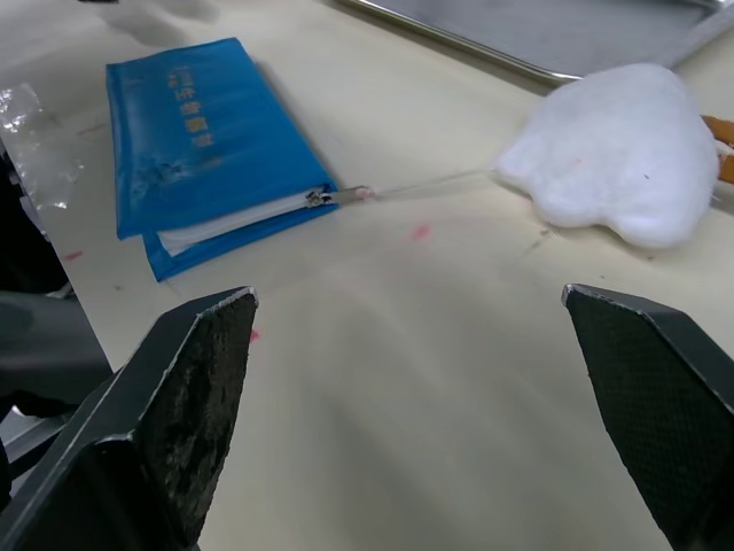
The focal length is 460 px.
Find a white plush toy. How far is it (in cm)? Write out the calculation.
Pixel: (615, 152)
Edges: (547, 99), (700, 217)
Apparent span = sqrt((700 - 547)^2 + (217 - 99)^2) = 193 px
Physical span: about 7.5 cm
Depth = focal length * physical span / apparent span = 460 * 7.5 / 193 = 17.9 cm
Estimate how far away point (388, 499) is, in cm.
12.7
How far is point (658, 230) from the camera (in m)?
0.15
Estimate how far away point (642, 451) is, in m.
0.07
